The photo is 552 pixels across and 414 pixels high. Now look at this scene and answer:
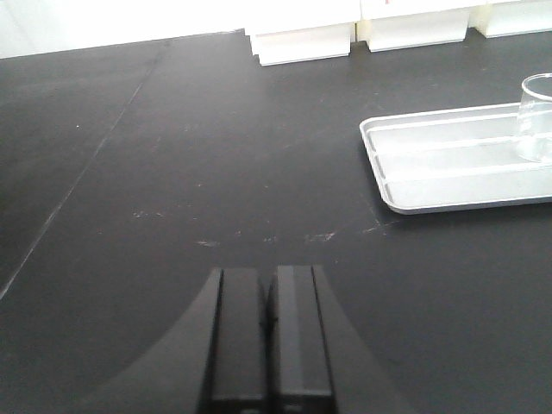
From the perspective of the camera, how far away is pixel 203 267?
1.036 ft

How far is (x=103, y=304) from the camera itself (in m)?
0.300

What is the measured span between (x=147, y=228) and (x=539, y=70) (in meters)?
0.463

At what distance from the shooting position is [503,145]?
14.98 inches

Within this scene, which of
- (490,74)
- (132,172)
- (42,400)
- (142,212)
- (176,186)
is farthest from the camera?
(490,74)

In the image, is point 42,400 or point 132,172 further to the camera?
point 132,172

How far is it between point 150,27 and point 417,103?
1.833 feet

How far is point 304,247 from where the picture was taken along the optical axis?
1.042 ft

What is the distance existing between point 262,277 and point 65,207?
217 millimetres

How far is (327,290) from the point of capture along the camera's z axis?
103mm

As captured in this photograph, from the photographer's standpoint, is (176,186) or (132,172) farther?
(132,172)

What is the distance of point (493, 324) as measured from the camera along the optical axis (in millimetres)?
246

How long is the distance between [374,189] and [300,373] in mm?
298

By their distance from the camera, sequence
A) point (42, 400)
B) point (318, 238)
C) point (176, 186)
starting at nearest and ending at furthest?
point (42, 400) → point (318, 238) → point (176, 186)

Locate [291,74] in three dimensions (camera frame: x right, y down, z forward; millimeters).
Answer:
(36, -157, 589)

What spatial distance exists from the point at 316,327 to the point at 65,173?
0.432m

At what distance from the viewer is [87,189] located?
0.425 m

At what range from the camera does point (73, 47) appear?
0.850 metres

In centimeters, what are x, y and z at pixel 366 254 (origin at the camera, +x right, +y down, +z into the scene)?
(7.1, 4.7, 30.3)

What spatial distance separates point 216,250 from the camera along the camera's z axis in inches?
12.93

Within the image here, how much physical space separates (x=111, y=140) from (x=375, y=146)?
30.4cm

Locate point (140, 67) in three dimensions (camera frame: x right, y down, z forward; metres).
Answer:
(-0.207, -0.198, 0.704)

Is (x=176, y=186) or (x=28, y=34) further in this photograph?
(x=28, y=34)
